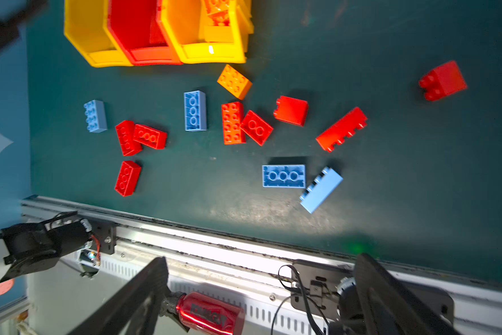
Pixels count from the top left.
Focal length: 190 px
### Cutting away the image from the bottom up, is the odd-shaped orange lego near <233, 81> gone before the blue brick near <325, 182>?
No.

### Scanning the photo from the right edge inward, does the odd-shaped orange lego near <233, 81> show up later than the blue brick near <325, 182>?
Yes.

### Of the odd-shaped orange lego near <233, 81> or the blue brick near <325, 182>, which one would someone be wrong to call the one on the left in this photo?
The blue brick.

